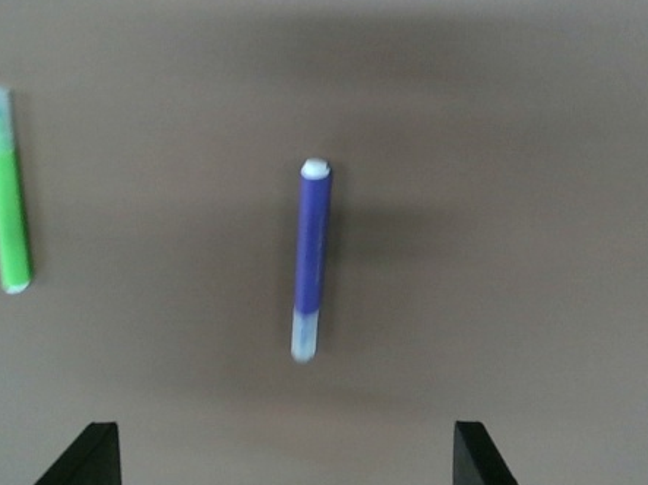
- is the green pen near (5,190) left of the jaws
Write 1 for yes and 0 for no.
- 1
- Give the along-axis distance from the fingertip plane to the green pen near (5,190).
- 174 mm
